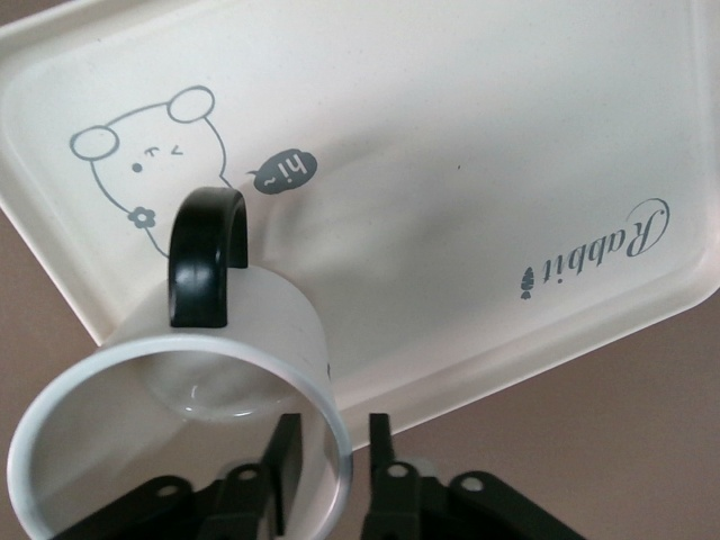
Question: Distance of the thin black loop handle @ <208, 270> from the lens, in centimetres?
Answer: 12.1 centimetres

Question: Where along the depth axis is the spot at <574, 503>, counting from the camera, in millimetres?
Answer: 277 millimetres

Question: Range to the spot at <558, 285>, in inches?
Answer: 8.8 inches

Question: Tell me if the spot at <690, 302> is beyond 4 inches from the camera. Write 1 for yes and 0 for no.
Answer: 1

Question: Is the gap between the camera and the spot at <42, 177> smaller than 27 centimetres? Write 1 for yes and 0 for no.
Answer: 1

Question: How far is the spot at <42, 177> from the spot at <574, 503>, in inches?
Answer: 13.3 inches

